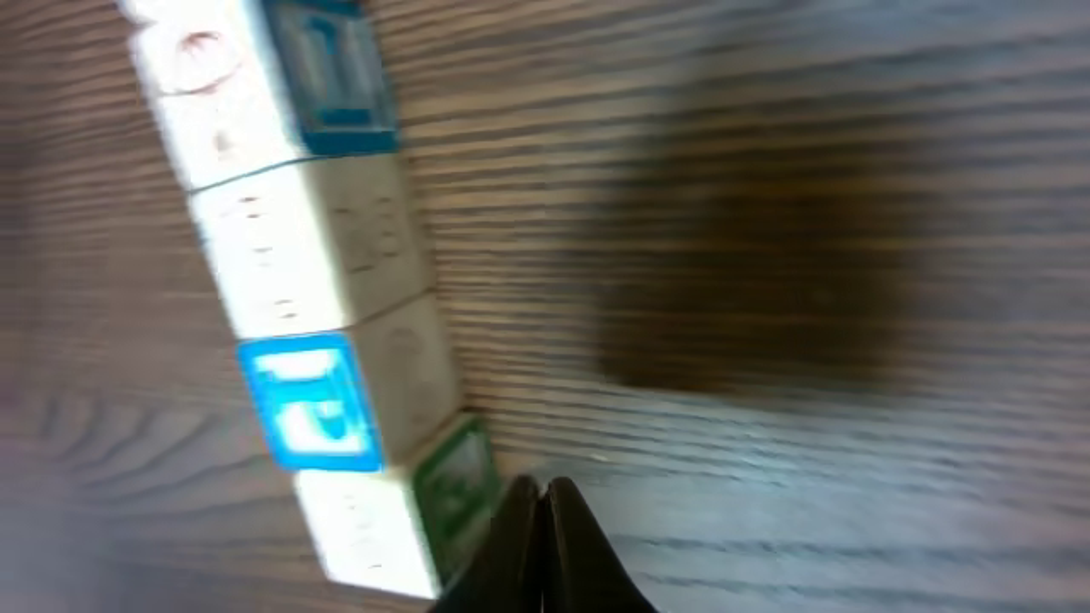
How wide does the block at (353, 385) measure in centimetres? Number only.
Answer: 2.9
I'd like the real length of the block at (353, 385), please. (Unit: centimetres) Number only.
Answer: 4.3
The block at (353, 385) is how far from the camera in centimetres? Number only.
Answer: 10.6
